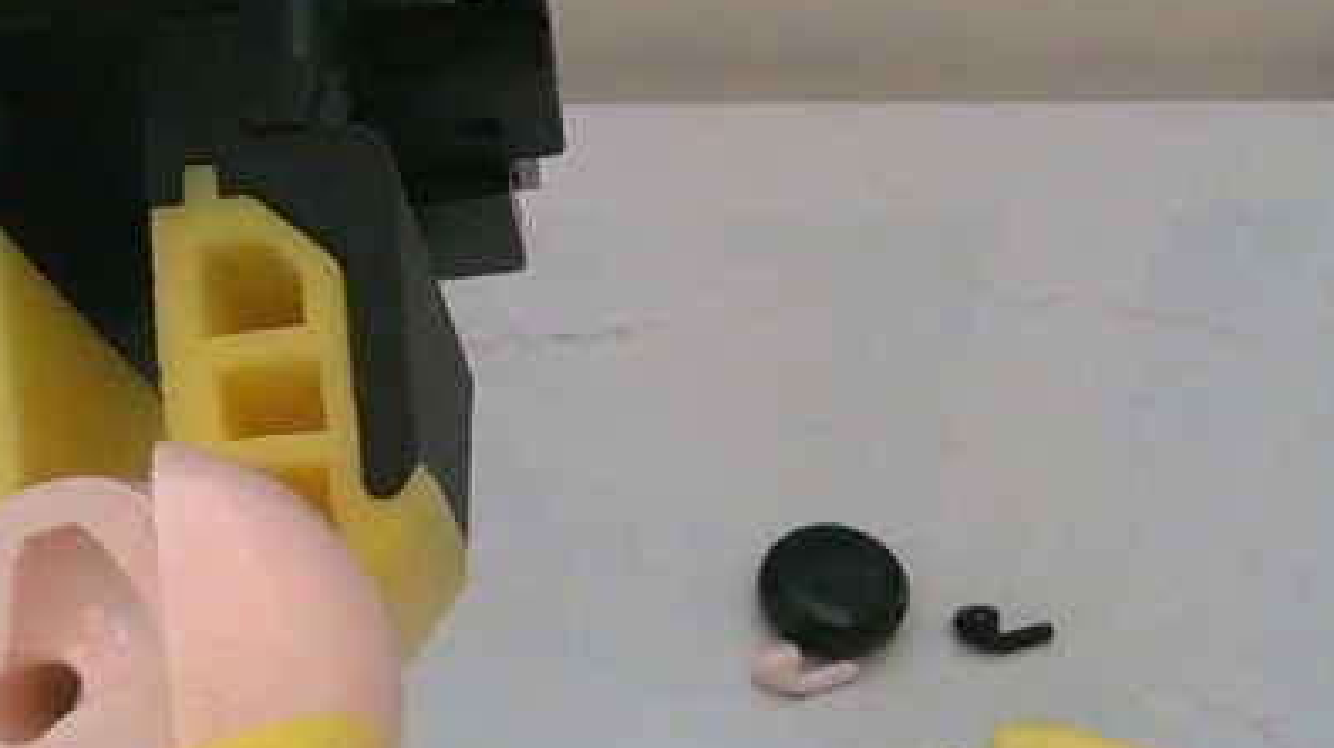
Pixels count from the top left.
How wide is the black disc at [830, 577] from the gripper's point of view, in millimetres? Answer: 48 millimetres
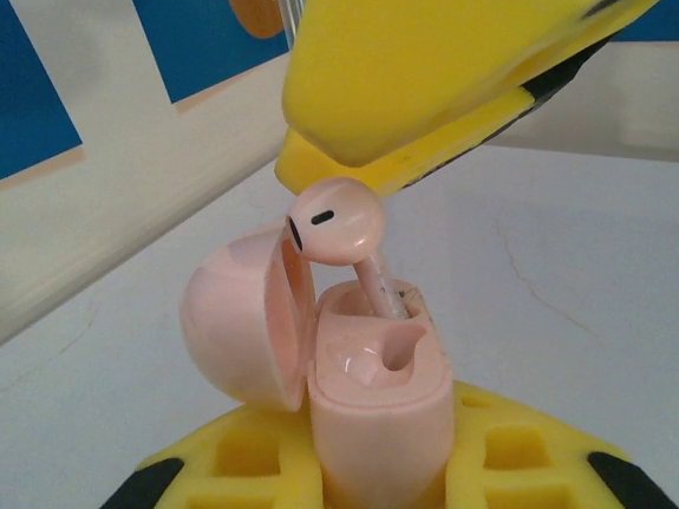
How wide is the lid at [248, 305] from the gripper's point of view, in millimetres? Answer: 20 millimetres
